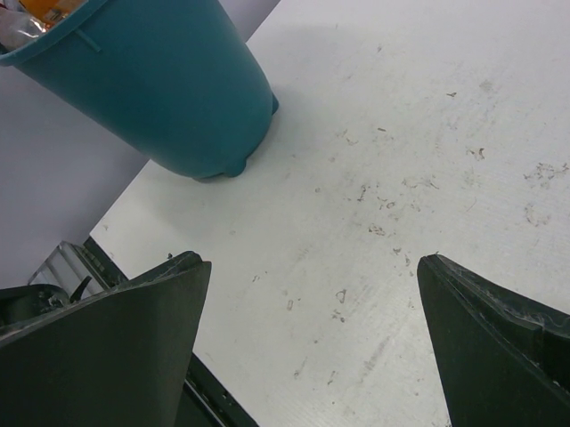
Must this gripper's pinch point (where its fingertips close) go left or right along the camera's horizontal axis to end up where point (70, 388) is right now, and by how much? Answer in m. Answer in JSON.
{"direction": "left", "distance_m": 0.048}

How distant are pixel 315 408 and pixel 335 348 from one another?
56mm

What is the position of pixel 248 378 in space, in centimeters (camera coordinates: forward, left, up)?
(40.1, 3.7, -17.0)

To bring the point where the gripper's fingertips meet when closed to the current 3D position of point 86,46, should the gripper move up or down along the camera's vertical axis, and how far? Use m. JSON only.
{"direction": "up", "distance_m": 0.167}

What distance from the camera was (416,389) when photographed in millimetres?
315

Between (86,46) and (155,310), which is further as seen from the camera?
(86,46)

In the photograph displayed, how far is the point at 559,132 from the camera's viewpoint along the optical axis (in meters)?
0.355

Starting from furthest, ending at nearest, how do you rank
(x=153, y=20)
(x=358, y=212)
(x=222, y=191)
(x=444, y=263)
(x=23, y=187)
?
(x=23, y=187) → (x=222, y=191) → (x=358, y=212) → (x=153, y=20) → (x=444, y=263)

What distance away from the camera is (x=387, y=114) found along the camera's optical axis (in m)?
0.480

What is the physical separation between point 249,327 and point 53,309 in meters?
0.207

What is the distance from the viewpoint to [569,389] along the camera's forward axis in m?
0.058

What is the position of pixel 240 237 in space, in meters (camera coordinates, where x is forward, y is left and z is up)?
(0.505, 0.056, -0.030)

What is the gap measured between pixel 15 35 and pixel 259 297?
37.0 cm

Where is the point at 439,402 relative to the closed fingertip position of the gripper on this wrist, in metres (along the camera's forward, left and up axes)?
(0.152, -0.114, -0.135)

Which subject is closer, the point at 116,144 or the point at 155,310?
the point at 155,310

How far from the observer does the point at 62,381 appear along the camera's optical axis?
0.069 metres

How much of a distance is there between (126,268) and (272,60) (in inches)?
16.35

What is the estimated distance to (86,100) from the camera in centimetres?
40.5

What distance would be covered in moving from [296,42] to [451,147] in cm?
37.7

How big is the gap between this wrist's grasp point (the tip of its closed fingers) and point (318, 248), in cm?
28.8

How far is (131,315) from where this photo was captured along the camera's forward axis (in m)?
0.093

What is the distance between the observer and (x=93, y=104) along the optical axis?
0.411m

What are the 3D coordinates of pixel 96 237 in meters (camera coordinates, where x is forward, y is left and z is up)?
(0.675, 0.313, -0.040)

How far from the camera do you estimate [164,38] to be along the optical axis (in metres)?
0.388

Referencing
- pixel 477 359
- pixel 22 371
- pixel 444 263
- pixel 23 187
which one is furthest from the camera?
pixel 23 187

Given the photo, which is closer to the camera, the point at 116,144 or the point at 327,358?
the point at 327,358

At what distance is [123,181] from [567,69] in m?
0.698
